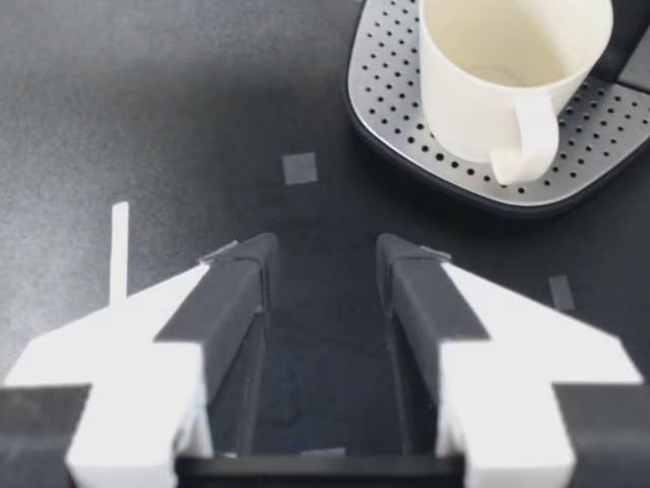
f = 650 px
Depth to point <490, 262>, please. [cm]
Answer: 35.6
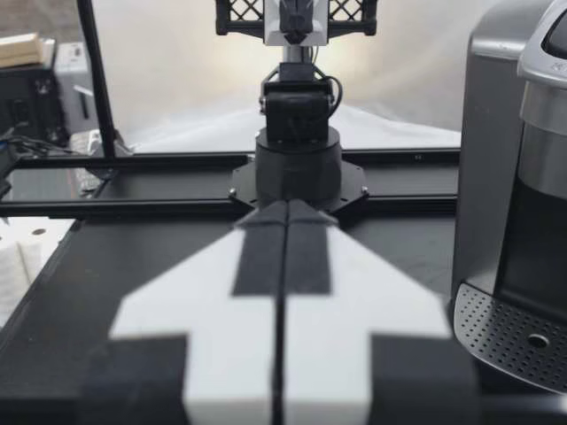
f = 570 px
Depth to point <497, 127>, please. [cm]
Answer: 49.8
